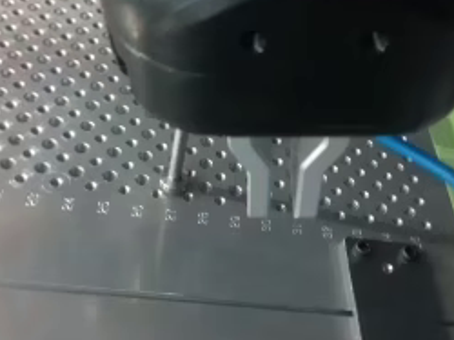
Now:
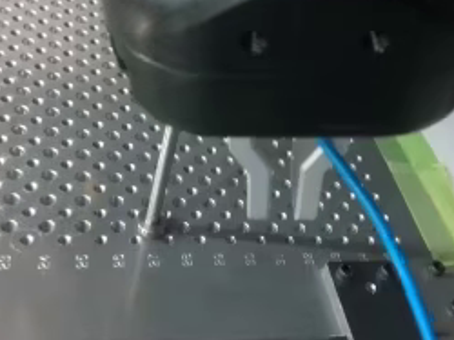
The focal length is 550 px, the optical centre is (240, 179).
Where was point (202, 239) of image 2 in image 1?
[222, 200]
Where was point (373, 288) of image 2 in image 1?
[389, 268]
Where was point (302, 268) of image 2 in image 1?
[319, 240]
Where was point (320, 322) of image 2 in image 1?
[327, 294]
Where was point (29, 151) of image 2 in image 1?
[73, 103]
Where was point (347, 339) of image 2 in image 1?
[352, 314]
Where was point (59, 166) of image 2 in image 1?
[98, 118]
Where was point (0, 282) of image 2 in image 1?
[27, 217]
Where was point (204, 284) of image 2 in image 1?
[216, 243]
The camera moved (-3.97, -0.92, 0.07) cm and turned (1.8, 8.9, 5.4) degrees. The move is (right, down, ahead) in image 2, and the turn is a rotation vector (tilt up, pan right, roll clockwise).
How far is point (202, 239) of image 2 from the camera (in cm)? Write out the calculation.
Same point in image 1: (222, 200)
Lens distortion: small
Without the rotation = (222, 200) rotated by (-1.8, -8.9, -5.4) degrees = (138, 224)
Disparity in x = 138 - 202 = -64 px
Pixels from centre = 138 - 240 = -102 px
Depth = (focal length × move right - pixels from centre × move ahead) / disparity = (550 × (-3.97) - (-102) × 0.07) / (-64) = (-2183.5 - (-7.14)) / (-64) = -2176.36 / (-64) = 34.0 cm
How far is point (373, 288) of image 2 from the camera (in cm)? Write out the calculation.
Same point in image 1: (389, 268)
Lens distortion: small
Without the rotation = (389, 268) rotated by (-1.8, -8.9, -5.4) degrees = (309, 273)
Disparity in x = 309 - 373 = -64 px
Pixels from centre = 309 - 240 = 69 px
Depth = (focal length × move right - pixels from centre × move ahead) / disparity = (550 × (-3.97) - 69 × 0.07) / (-64) = (-2183.5 - 4.83) / (-64) = -2188.33 / (-64) = 34.2 cm
